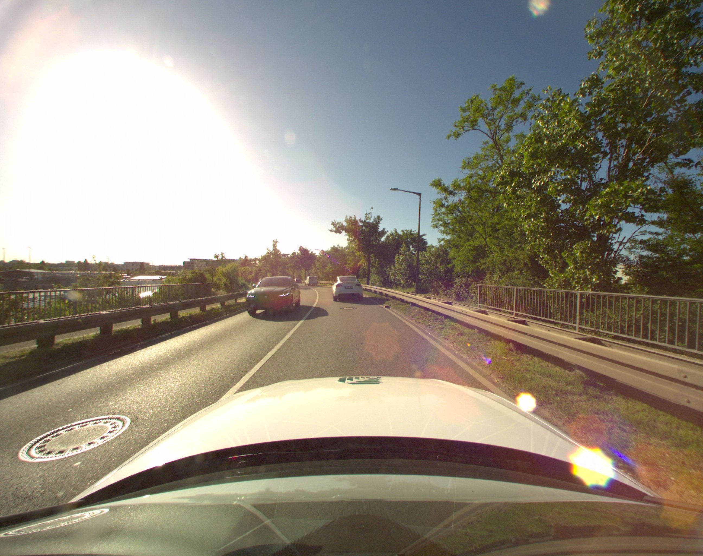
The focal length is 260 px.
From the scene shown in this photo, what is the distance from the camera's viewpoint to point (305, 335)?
23.1ft

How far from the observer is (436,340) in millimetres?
6145

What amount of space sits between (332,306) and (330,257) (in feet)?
122

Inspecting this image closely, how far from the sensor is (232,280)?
86.3 ft

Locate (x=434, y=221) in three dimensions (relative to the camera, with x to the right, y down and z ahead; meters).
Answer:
(3.80, -2.63, 12.86)

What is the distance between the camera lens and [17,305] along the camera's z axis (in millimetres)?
8390

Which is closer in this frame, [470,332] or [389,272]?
[470,332]

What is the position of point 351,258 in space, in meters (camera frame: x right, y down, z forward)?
(-1.50, -5.15, 76.24)

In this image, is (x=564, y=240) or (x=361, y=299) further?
(x=361, y=299)

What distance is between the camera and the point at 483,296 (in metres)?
13.4

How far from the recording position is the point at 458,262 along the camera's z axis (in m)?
15.1

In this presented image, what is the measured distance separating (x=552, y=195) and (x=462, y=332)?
4125 mm

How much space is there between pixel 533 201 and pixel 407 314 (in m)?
5.26

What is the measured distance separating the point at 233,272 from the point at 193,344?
21332 mm

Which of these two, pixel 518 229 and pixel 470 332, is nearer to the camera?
pixel 470 332

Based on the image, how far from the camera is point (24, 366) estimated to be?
4438 mm

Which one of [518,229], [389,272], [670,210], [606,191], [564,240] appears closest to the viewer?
[606,191]

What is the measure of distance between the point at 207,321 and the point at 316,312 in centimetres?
421

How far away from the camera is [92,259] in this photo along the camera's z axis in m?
16.0

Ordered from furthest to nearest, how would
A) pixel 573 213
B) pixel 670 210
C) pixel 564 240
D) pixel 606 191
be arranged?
pixel 670 210, pixel 564 240, pixel 573 213, pixel 606 191

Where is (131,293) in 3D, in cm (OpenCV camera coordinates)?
(-928, 67, 1083)

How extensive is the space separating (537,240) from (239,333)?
30.9ft

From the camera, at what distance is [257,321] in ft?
30.7
